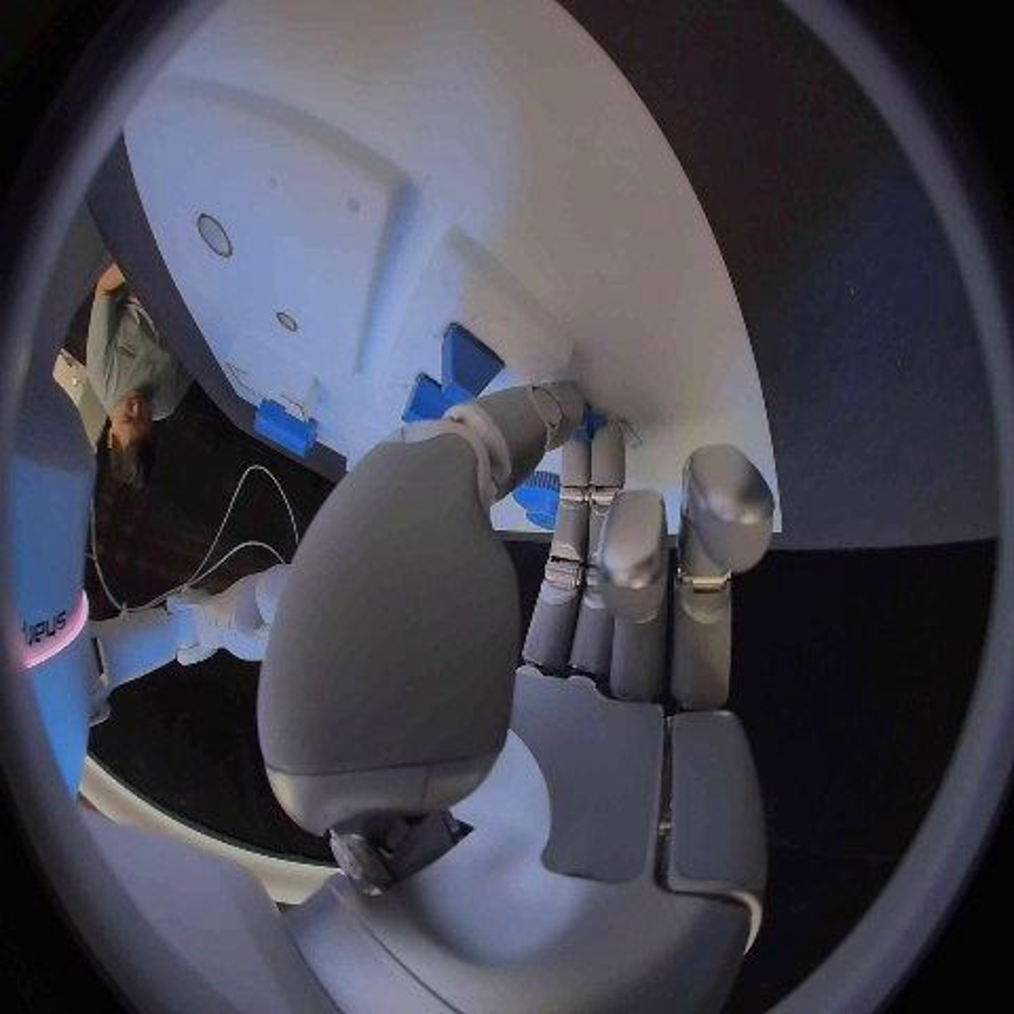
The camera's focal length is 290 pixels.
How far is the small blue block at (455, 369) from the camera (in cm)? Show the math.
Physical size ≈ 1.8 cm
Endpoints: (443, 385), (480, 342)
Size in pixels = sqrt((480 - 443)^2 + (385 - 342)^2) = 57 px
Depth = focal length * physical size / size in pixels = 290 * 1.8 / 57 = 9.2 cm
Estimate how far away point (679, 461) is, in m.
0.125
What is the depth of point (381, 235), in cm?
6.3
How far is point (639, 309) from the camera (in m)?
0.074
